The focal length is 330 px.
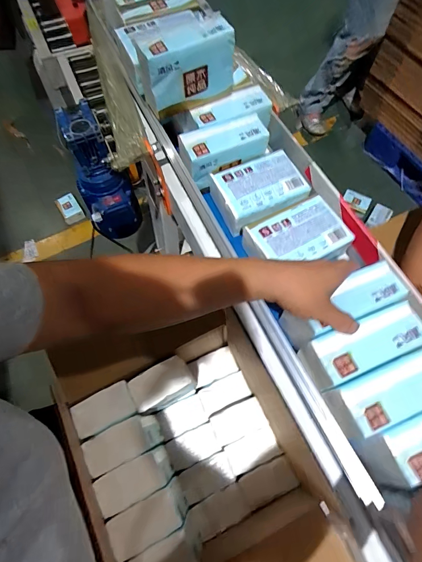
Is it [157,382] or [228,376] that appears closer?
[157,382]

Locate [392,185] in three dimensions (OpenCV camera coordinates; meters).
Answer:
(0.867, -0.456, 1.597)

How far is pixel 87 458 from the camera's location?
0.46m

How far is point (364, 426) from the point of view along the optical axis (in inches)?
12.15

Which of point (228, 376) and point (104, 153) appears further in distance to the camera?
point (104, 153)

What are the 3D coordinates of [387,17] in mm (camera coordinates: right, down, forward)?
(706, -1057, 1339)

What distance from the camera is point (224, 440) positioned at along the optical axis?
0.55 metres

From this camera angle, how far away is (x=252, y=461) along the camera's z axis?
0.54m

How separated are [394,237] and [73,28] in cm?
141.0

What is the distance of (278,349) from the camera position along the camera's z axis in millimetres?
388

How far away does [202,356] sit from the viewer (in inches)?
24.27

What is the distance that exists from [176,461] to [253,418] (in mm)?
147

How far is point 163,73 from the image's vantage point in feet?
1.36

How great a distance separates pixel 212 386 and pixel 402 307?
0.35 m

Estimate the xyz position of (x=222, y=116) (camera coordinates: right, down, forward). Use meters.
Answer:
(0.016, -0.238, 0.482)

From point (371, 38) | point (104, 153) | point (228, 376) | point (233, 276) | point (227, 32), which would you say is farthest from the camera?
point (371, 38)

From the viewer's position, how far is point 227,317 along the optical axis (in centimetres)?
50.7

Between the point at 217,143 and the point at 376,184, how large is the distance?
1472 millimetres

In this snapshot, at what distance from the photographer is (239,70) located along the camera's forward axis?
51.6cm

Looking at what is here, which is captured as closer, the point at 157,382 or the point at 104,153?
the point at 157,382

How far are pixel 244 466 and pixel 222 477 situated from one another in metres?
0.04

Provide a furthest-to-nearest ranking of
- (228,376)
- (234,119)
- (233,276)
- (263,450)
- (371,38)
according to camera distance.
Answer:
(371,38), (228,376), (263,450), (234,119), (233,276)

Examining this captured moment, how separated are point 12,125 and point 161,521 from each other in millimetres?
2007
